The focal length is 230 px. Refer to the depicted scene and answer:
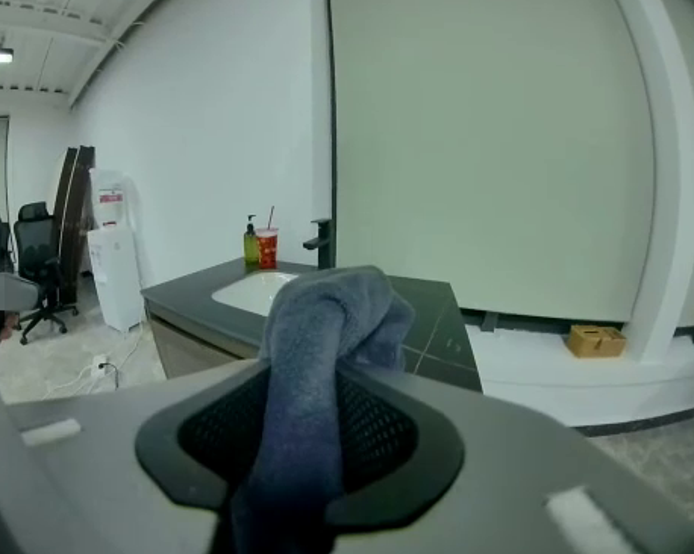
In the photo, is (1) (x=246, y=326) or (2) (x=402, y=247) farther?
(2) (x=402, y=247)

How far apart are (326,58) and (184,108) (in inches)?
33.17

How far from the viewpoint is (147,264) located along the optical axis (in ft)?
4.354

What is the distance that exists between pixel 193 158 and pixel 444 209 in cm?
126.2

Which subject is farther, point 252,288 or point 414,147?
point 414,147

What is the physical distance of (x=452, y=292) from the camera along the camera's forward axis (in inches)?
24.31

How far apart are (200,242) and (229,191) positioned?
14.76 inches

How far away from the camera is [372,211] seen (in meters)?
0.949

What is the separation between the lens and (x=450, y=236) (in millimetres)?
885

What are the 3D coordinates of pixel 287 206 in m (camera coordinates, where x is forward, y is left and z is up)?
(0.882, 0.244, 0.292)

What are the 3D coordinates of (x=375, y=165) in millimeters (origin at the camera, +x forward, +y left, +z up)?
(882, -128, 458)

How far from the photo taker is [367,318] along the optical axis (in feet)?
0.362

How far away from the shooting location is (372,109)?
2.637 feet

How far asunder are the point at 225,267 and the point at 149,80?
62.60 inches

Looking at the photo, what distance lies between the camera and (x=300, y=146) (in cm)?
79.0

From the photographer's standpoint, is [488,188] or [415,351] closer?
[415,351]

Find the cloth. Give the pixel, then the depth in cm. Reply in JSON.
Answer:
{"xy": [321, 370], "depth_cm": 9.7}

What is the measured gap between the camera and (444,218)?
0.869 meters
